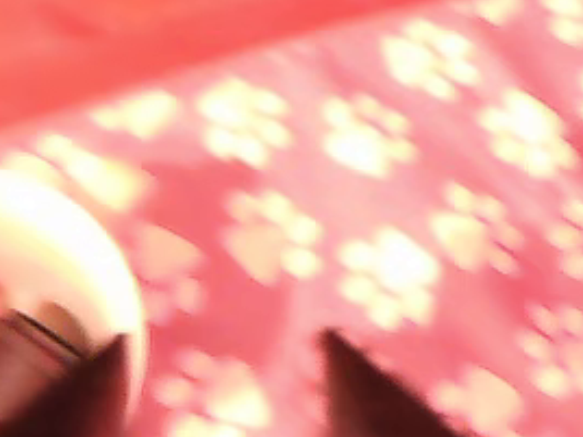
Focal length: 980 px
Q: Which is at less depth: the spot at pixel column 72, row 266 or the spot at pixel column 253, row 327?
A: The spot at pixel column 72, row 266.
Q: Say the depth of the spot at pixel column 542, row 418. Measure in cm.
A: Roughly 32.7 cm.
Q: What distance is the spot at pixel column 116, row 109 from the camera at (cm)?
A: Roughly 32.8 cm.
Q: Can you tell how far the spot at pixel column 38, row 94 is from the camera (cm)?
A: Roughly 32.6 cm.
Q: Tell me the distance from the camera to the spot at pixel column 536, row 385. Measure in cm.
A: Roughly 33.0 cm.
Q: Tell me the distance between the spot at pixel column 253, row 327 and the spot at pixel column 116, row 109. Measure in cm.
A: Roughly 8.7 cm.
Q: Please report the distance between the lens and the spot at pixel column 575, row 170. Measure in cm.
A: Roughly 36.3 cm.
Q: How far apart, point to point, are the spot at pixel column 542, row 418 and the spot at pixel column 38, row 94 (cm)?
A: Roughly 19.5 cm.
